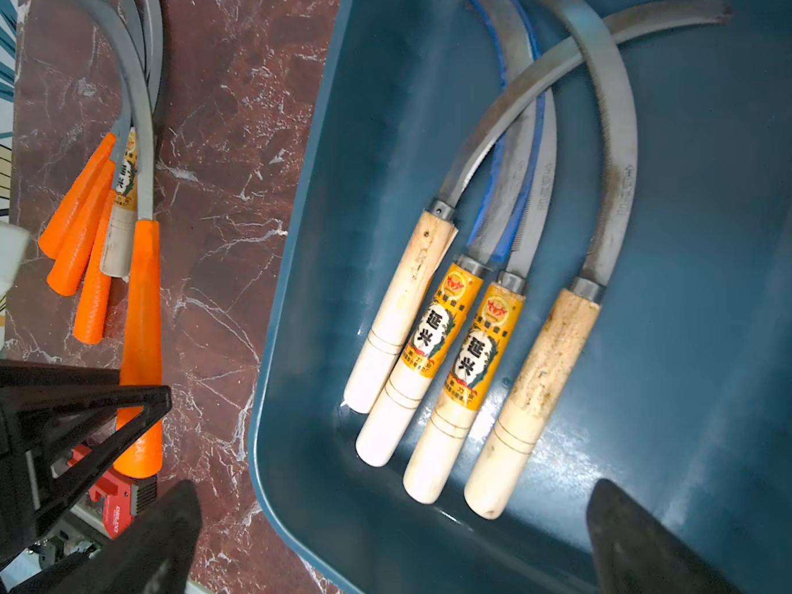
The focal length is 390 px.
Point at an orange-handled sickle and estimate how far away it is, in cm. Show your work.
Pixel: (98, 284)
Edges: (86, 344), (107, 207)
Size in the image = sqrt((107 - 86)**2 + (344 - 207)**2) = 139 px
True size ~ 12.9 cm
Depth = focal length * true size / size in the image = 390 * 12.9 / 139 = 36.2 cm
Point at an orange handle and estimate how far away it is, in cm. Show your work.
Pixel: (75, 198)
Edges: (45, 253), (105, 135)
Size in the image = sqrt((105 - 45)**2 + (253 - 135)**2) = 132 px
True size ~ 13.5 cm
Depth = focal length * true size / size in the image = 390 * 13.5 / 132 = 39.9 cm
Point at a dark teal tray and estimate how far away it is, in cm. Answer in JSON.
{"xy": [755, 399], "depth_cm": 18.4}
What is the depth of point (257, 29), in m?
0.306
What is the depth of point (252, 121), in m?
0.311
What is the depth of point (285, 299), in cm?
21.4
